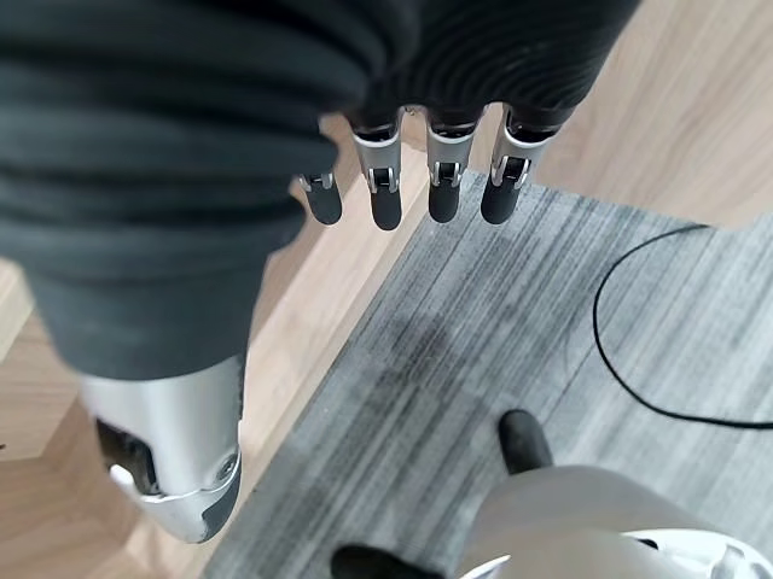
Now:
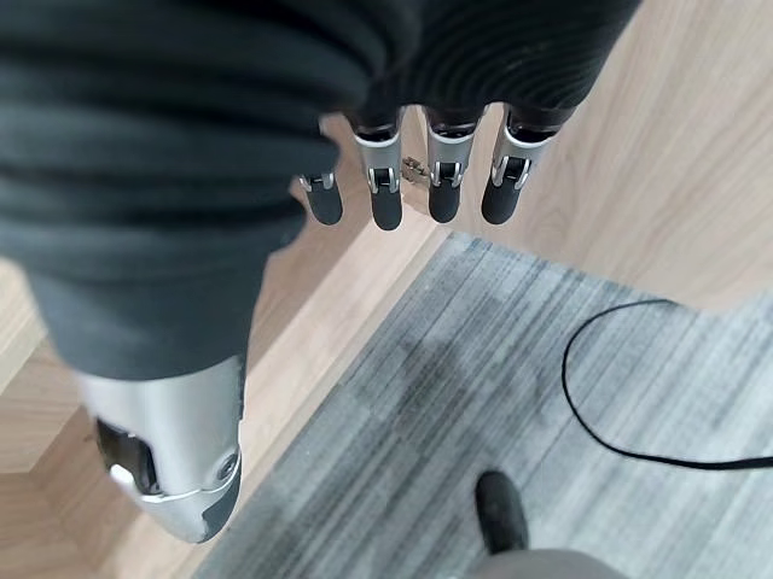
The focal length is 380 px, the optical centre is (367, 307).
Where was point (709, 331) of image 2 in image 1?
[725, 250]
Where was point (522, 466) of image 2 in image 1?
[543, 402]
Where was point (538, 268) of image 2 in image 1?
[546, 201]
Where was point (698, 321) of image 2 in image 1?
[714, 241]
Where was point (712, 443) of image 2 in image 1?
[731, 361]
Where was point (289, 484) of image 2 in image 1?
[310, 442]
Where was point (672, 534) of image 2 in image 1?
[695, 453]
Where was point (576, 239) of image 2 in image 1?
[592, 162]
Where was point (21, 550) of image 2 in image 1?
[44, 534]
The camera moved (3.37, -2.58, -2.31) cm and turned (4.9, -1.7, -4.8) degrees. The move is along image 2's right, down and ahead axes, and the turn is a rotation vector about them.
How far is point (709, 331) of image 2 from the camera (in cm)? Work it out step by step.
Same point in image 1: (725, 250)
Lens distortion: small
Corrected for the turn = (725, 250) rotated by (-4.9, 1.7, 4.8) degrees = (747, 313)
Parallax in x = 747 − 709 = 38 px
Pixels from centre = 747 − 367 = 380 px
Depth = (focal length × move right − pixels from centre × move ahead) ÷ parallax = (380 × 3.37 − 380 × (-2.31)) ÷ 38 = (1280.6 − (-877.8)) ÷ 38 = 2158.4 ÷ 38 = 56.8 cm
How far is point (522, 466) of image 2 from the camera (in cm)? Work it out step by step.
Same point in image 1: (543, 402)
Lens distortion: small
Corrected for the turn = (543, 402) rotated by (-4.9, 1.7, 4.8) degrees = (552, 455)
Parallax in x = 552 − 522 = 30 px
Pixels from centre = 552 − 367 = 185 px
Depth = (focal length × move right − pixels from centre × move ahead) ÷ parallax = (380 × 3.37 − 185 × (-2.31)) ÷ 30 = (1280.6 − (-427.35)) ÷ 30 = 1707.95 ÷ 30 = 56.9 cm
